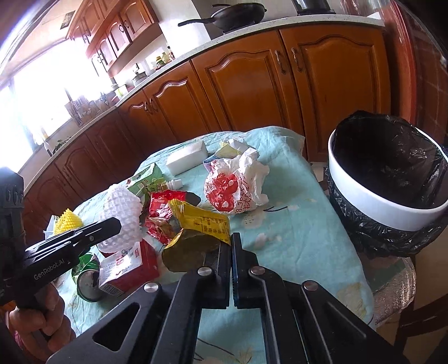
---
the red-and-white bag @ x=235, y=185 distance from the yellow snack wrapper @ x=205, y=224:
75 millimetres
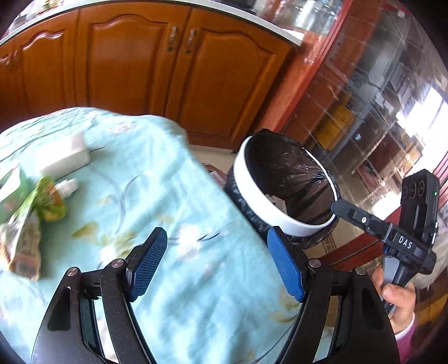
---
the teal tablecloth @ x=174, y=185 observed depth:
213 millimetres
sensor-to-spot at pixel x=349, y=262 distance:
353 millimetres
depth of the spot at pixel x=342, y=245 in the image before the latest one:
123 millimetres
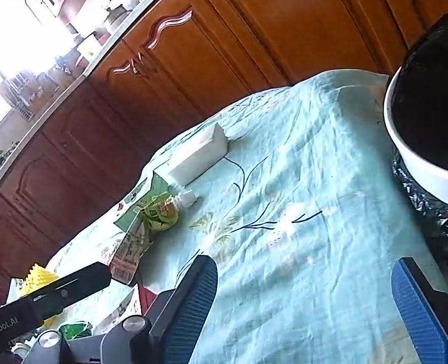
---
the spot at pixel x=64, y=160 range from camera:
1390 millimetres
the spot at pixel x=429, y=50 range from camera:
206 millimetres
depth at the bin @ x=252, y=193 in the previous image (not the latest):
222 millimetres
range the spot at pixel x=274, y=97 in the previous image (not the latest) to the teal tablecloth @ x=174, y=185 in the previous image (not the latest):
807 millimetres
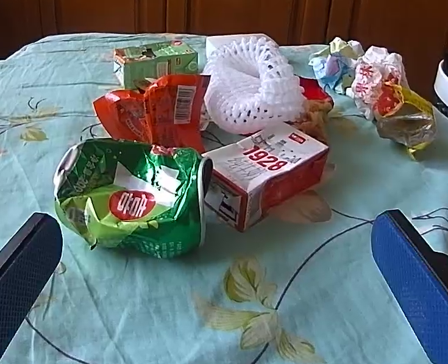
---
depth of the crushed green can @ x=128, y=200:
201 millimetres
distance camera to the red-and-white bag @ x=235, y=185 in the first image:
178 millimetres
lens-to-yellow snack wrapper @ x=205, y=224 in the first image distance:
113 millimetres
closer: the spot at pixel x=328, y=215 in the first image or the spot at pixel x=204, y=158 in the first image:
the spot at pixel x=328, y=215 in the first image
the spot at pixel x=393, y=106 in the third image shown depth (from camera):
195 millimetres
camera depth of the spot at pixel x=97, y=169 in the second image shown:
189 millimetres
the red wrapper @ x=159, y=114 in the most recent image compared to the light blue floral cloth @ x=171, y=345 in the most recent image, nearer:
the light blue floral cloth
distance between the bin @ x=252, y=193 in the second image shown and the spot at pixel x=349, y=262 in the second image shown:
431 millimetres
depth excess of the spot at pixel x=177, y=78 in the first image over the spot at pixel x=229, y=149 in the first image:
543 millimetres
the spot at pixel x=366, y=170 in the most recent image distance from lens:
283 millimetres
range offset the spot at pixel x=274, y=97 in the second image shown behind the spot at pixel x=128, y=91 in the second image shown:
180 millimetres
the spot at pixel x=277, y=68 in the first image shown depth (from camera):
562 millimetres
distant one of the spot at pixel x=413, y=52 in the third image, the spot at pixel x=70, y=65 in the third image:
the spot at pixel x=70, y=65 in the third image
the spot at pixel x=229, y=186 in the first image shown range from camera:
181 millimetres
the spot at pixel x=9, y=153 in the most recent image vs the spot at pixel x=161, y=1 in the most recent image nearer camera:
the spot at pixel x=9, y=153 in the most recent image
